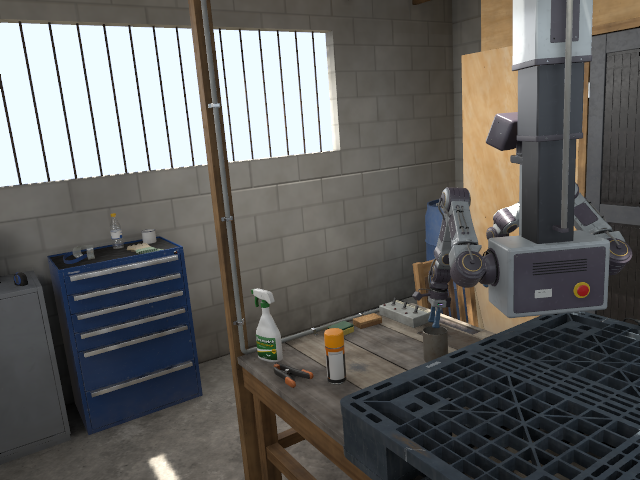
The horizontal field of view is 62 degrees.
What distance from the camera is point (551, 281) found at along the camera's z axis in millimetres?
1499

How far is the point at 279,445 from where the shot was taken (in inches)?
80.44

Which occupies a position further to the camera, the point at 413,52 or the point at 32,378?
the point at 413,52

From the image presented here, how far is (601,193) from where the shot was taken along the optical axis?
9.782 ft

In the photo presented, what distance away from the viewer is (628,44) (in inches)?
106.74

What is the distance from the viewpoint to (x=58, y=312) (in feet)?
10.457

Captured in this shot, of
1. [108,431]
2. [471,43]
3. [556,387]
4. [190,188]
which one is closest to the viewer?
[556,387]

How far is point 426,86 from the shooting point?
4.616m

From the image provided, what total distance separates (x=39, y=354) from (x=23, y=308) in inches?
10.48

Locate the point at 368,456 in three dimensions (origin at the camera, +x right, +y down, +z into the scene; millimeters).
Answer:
(117, 524, 1279)

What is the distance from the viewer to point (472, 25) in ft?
14.781

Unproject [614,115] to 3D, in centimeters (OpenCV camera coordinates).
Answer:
(158.3, -66.9, 284.1)

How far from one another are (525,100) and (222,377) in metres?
2.759

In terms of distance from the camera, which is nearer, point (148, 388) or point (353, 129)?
point (148, 388)

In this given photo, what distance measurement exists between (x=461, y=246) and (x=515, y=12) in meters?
0.673

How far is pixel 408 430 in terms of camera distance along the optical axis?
4.053ft

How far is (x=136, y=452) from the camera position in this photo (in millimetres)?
2789

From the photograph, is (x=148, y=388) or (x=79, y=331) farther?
(x=148, y=388)

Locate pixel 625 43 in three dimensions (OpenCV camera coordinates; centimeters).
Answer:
(157.3, -101.2, 272.2)

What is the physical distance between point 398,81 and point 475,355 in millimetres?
3333

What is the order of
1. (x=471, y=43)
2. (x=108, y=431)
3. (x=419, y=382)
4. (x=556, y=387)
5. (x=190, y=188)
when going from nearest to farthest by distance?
1. (x=556, y=387)
2. (x=419, y=382)
3. (x=108, y=431)
4. (x=190, y=188)
5. (x=471, y=43)

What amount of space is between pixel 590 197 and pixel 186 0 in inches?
108.50

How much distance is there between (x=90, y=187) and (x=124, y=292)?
2.405 feet
